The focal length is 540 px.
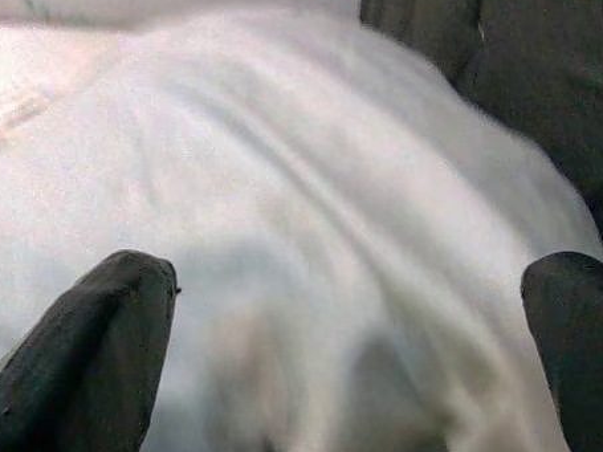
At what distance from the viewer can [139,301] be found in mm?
84

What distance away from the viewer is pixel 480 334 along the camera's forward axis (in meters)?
0.132

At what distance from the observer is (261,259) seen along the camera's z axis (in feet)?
0.501

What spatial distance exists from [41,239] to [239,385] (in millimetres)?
78

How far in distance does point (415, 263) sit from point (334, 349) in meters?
0.032

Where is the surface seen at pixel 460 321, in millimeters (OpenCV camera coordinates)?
(40, 24, 135)

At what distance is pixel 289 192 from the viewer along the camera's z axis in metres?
0.170

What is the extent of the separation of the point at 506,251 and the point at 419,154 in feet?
0.165

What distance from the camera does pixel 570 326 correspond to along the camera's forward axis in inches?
3.43

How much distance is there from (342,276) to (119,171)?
0.290 feet

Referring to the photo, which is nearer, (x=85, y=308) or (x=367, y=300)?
(x=85, y=308)

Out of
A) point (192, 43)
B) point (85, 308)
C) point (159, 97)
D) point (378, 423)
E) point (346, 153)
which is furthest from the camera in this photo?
point (192, 43)

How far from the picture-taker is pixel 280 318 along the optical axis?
0.144 m

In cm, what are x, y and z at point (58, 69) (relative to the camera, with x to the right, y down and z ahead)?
(-42.4, -27.3, 95.7)

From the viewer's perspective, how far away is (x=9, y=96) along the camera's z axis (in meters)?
0.789

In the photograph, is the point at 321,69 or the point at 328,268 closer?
the point at 328,268

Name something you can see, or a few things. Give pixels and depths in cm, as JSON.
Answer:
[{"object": "pillow", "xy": [322, 324], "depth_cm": 14.2}]

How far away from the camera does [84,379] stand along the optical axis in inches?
2.56
